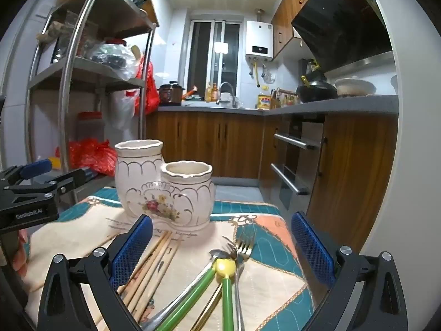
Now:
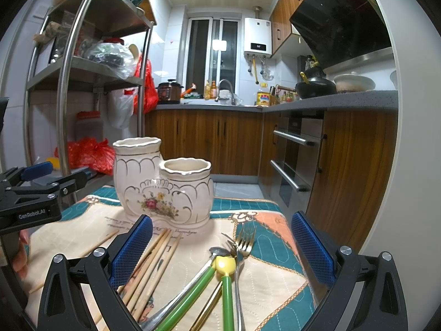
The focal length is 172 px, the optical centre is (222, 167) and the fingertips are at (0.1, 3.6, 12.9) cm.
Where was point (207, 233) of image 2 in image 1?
[208, 235]
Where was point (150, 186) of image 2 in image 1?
[151, 188]
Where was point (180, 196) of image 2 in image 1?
[182, 199]
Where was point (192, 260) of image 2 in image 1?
[193, 262]
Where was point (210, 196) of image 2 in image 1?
[211, 199]
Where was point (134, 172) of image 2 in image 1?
[135, 175]
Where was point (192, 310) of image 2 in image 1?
[193, 312]
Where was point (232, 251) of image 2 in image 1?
[232, 254]
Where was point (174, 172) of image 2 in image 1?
[175, 175]
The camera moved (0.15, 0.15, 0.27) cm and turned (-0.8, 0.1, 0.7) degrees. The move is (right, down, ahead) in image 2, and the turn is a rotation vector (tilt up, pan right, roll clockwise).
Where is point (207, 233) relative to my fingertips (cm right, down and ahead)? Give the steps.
Same point in image 1: (208, 235)
Lens distortion: small
Without the rotation = (208, 235) rotated by (0.8, -0.1, -0.7) degrees = (209, 232)
Disparity in x = 209 − 207 = 2 px, too small to triangulate
Depth ≈ 25.5 cm
Right of the camera ≈ -2.3 cm
Down from the camera ≈ 10.3 cm
Offset = (right, down, depth) − fingertips = (-2.3, 10.3, 25.5) − (0.1, 3.6, 12.9) = (-2.4, 6.7, 12.6) cm
Between the fingers? no
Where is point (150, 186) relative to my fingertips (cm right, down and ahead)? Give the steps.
Same point in image 1: (151, 188)
Lens distortion: small
Without the rotation = (151, 188) rotated by (0.8, -0.1, -0.7) degrees = (151, 186)
Disparity in x = 151 − 150 = 1 px, too small to triangulate
Depth ≈ 24.0 cm
Right of the camera ≈ -10.7 cm
Down from the camera ≈ 2.8 cm
Offset = (right, down, depth) − fingertips = (-10.7, 2.8, 24.0) − (0.1, 3.6, 12.9) = (-10.8, -0.8, 11.1) cm
Between the fingers? no
